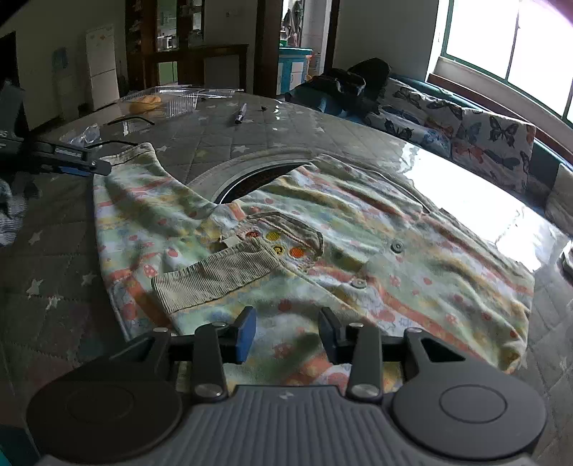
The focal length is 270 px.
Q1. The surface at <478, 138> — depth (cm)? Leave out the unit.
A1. 128.2

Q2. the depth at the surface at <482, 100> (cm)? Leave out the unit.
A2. 143.4

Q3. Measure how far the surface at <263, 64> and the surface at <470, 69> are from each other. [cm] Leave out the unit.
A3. 202.5

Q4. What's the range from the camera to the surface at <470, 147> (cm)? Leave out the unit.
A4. 131.7

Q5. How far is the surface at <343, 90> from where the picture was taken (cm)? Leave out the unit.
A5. 130.1

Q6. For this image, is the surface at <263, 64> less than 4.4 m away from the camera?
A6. Yes

